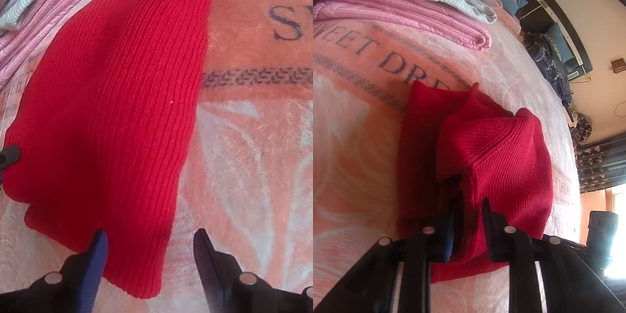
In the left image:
From the lens, pixel (299, 19) is about 13.3 centimeters away.
Pixel (307, 138) has a depth from the camera of 12.0 centimeters.
Along the camera's viewing axis, pixel (268, 291) is 6.4 centimeters out.
In the real scene, pixel (299, 19) and pixel (230, 252) are separated by 18.1 centimeters, point to point.
The estimated depth of pixel (227, 176) from the camera is 14.6 centimeters.
Measured point to point, pixel (268, 291) and pixel (227, 176) are 8.9 centimeters apart.
From where the picture was taken, pixel (286, 132) is about 12.9 centimeters away.
